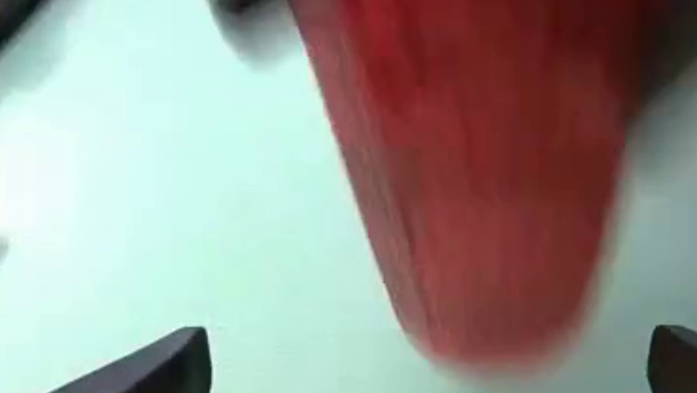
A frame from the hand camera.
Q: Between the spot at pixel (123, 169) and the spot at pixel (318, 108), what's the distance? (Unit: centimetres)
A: Estimated: 9.8 centimetres.
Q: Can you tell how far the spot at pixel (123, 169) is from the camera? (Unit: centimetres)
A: 30.0 centimetres.
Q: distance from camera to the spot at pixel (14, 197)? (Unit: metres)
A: Approximately 0.307 metres.
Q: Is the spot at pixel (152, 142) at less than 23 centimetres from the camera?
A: no
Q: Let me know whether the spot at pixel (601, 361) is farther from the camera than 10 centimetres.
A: yes
